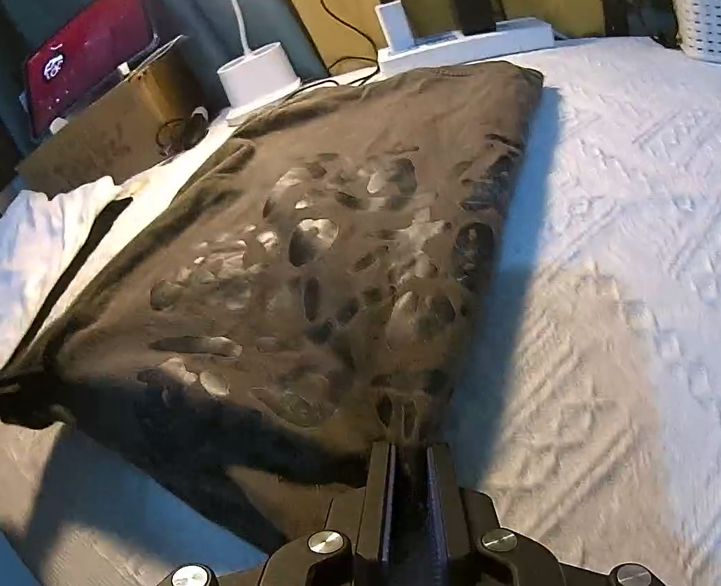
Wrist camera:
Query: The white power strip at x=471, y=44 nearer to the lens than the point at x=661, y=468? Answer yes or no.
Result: no
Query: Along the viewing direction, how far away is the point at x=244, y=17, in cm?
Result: Somewhere near 46.8 centimetres.
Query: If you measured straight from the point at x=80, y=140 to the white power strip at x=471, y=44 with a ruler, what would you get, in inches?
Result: They're about 20.1 inches apart.
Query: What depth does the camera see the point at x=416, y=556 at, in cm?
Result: 10.3 centimetres from the camera.
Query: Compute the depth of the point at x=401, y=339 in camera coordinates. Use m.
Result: It's 0.144 metres away.
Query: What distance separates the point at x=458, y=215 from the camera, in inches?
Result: Roughly 6.9 inches from the viewpoint.
